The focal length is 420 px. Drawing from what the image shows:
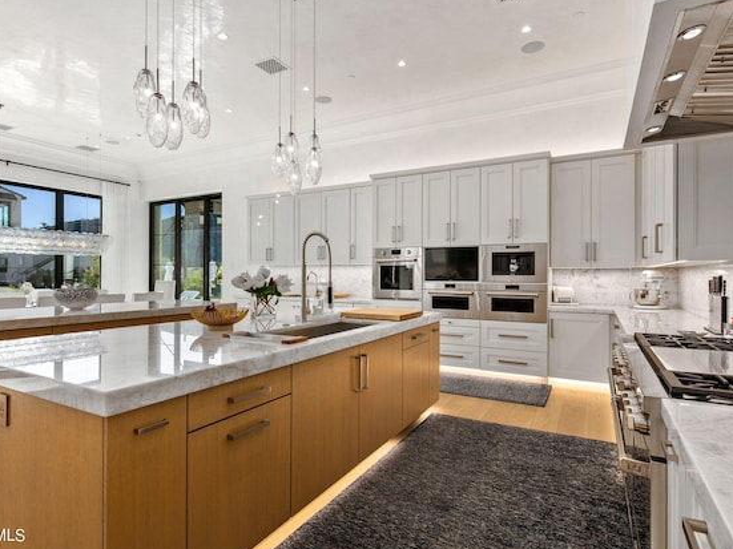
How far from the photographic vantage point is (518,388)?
14.4 ft

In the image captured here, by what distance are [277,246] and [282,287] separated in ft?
14.3

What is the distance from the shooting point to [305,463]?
72.2 inches

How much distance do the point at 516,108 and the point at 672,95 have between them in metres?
3.95

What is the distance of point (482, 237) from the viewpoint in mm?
4814

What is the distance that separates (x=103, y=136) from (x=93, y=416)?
7.11 m

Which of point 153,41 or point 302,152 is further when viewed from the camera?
point 302,152

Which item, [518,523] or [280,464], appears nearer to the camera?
[280,464]

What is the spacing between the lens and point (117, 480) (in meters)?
1.09

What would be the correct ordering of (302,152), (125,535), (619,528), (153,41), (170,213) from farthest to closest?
(170,213)
(302,152)
(153,41)
(619,528)
(125,535)

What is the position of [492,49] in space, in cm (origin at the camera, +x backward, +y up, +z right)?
(-418, 219, 123)

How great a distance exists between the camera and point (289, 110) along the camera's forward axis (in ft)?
18.8

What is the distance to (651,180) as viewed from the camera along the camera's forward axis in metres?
3.44

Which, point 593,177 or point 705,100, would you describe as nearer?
point 705,100

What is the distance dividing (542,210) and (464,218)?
819mm

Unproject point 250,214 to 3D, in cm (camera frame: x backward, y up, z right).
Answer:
(-681, 96, -187)

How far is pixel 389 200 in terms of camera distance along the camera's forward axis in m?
5.42

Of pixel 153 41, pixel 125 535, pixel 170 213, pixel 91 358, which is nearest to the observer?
pixel 125 535

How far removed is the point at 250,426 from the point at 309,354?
1.26 feet

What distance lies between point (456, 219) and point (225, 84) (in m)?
3.13

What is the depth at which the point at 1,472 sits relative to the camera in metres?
1.38

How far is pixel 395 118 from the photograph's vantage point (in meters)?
5.89

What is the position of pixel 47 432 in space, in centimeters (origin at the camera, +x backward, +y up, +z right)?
(-123, -47, -94)
